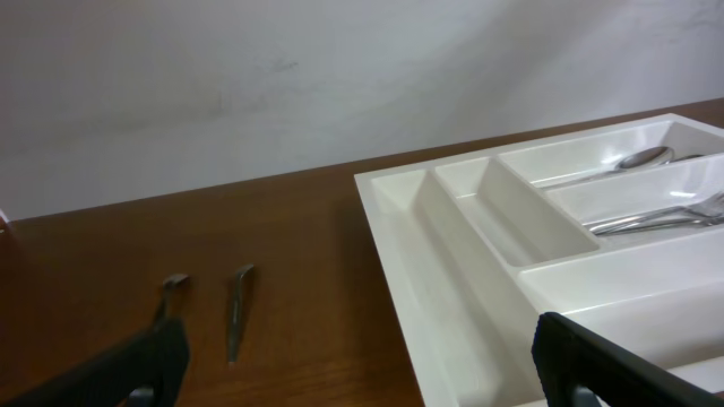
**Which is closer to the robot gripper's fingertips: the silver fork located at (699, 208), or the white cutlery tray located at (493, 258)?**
The white cutlery tray

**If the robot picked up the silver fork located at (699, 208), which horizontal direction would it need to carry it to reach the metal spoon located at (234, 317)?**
Left

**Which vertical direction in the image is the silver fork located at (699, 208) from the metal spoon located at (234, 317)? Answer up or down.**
Up

